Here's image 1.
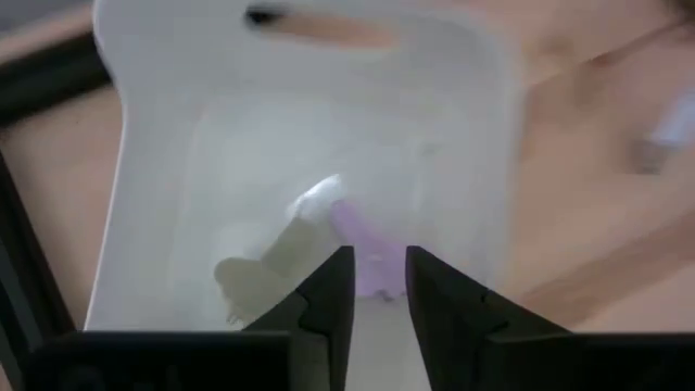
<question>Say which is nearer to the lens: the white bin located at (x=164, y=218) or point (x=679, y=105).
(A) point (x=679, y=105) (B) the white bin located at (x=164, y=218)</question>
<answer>(B)</answer>
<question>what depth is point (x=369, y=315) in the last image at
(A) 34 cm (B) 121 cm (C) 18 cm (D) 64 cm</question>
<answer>(C)</answer>
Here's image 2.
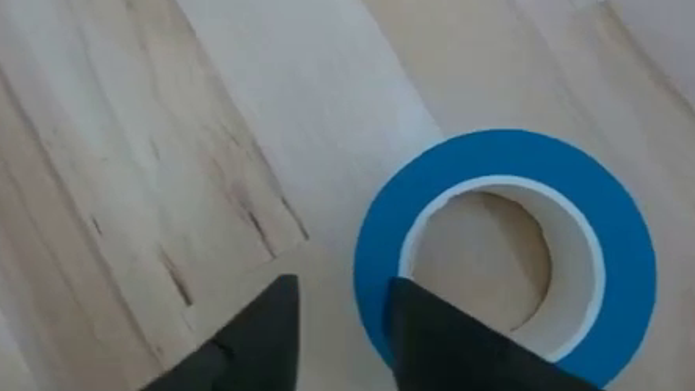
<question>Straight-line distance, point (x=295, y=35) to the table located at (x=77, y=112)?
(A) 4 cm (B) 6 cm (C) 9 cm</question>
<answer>(B)</answer>
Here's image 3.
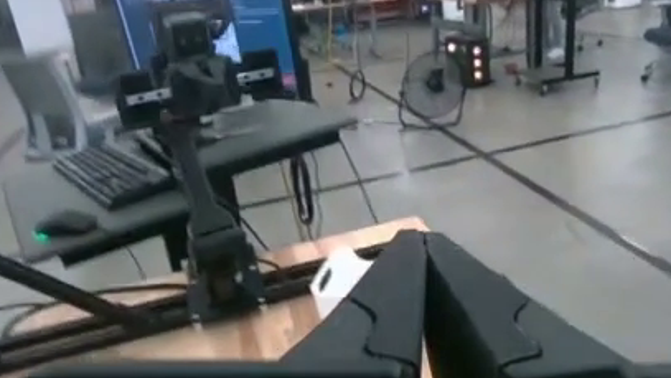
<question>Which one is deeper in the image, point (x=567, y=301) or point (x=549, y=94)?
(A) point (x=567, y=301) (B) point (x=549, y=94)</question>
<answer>(B)</answer>
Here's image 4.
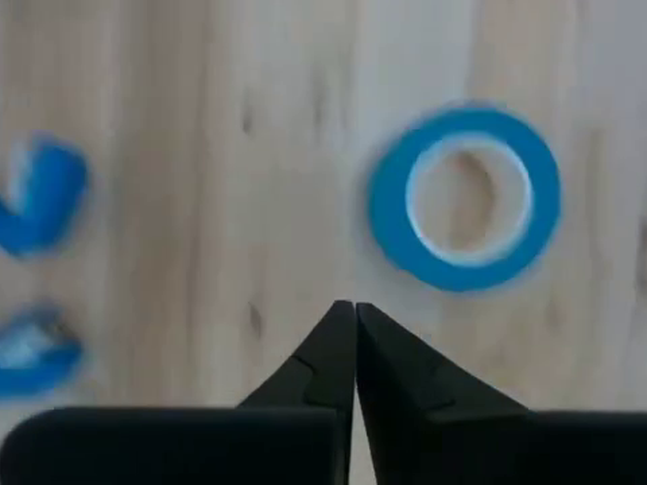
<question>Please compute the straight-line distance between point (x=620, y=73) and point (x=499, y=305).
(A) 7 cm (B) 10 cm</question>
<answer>(B)</answer>
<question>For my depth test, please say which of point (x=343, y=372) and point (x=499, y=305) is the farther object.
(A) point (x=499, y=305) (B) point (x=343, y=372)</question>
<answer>(A)</answer>
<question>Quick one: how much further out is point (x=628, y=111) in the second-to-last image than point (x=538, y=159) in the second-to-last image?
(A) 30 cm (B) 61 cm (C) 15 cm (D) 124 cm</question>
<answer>(B)</answer>
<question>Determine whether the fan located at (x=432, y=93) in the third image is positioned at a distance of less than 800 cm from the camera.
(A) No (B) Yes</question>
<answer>(B)</answer>
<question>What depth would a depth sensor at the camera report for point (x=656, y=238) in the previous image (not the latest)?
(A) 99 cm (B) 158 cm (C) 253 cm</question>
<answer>(C)</answer>
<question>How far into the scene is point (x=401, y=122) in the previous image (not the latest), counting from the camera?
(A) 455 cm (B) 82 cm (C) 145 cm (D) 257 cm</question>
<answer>(A)</answer>
